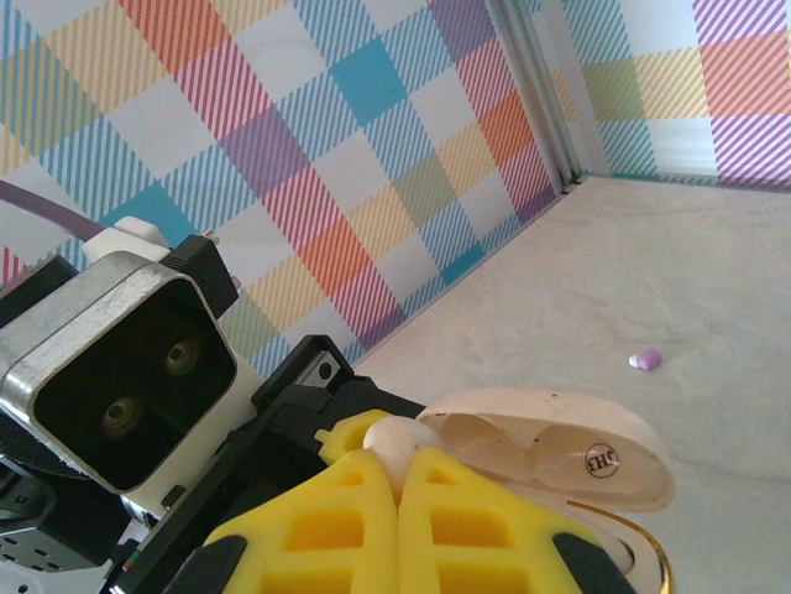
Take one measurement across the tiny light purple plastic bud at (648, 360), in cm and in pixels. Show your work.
True size ≈ 2.8 cm
Edges: (631, 367), (661, 356)
Size in the image = sqrt((661 - 631)^2 + (367 - 356)^2) = 32 px
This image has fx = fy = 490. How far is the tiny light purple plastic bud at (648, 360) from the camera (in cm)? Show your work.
Depth = focal length * true size / size in the image = 490 * 2.8 / 32 = 42.9 cm
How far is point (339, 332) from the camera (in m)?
0.75
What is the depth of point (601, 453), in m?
0.09
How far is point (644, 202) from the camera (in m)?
0.65
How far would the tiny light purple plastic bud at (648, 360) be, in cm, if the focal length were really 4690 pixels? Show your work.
Depth = focal length * true size / size in the image = 4690 * 2.8 / 32 = 410.4 cm
